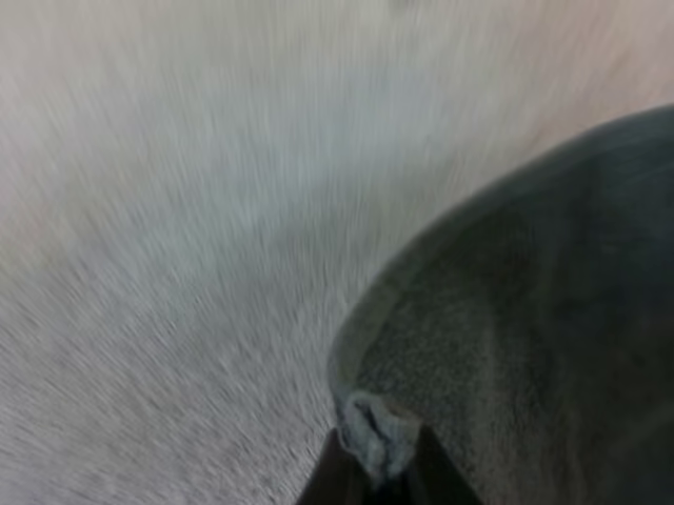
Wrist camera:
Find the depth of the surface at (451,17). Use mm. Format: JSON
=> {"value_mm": 325}
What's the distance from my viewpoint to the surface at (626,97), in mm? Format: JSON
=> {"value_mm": 323}
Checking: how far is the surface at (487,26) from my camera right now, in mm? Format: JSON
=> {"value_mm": 325}
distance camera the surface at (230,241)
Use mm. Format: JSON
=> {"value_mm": 298}
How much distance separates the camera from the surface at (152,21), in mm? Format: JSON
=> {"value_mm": 311}
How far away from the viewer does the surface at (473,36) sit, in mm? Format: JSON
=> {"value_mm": 324}
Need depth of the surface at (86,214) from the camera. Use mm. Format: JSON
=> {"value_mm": 295}
